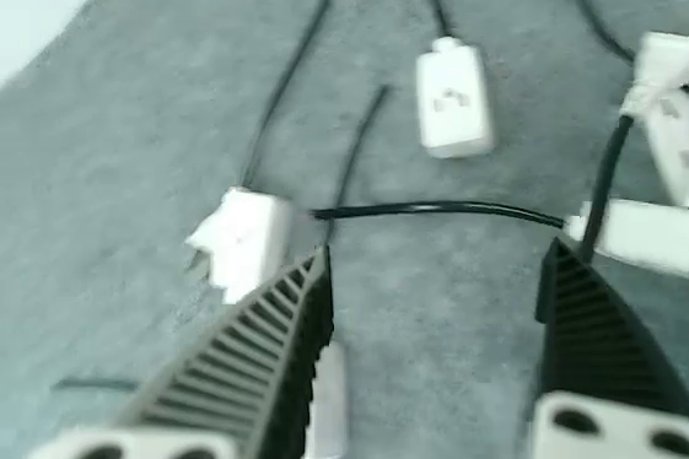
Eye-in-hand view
The direct distance between the white outlet socket at pixel (453,101) and the white two-prong plug at pixel (242,237) works out to 5 inches.
The distance from the camera to the white outlet socket comes out to 10 inches.
